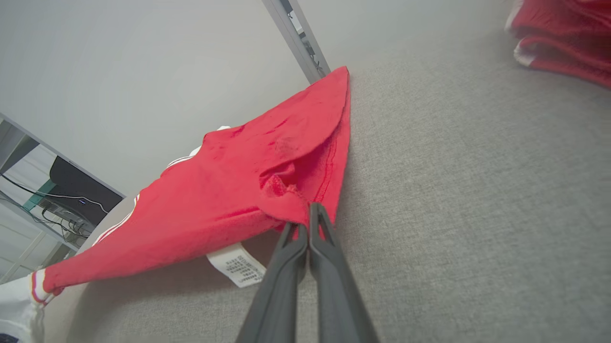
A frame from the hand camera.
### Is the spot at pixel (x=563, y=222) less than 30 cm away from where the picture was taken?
Yes.

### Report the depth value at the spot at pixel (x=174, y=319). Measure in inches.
7.7 in.

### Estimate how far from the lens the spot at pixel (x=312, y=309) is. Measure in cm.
13.8 cm.

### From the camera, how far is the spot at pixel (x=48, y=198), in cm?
115.6 cm.

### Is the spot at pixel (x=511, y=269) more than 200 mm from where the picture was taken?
No.

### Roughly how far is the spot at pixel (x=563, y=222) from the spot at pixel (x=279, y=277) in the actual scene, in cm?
13.2 cm.

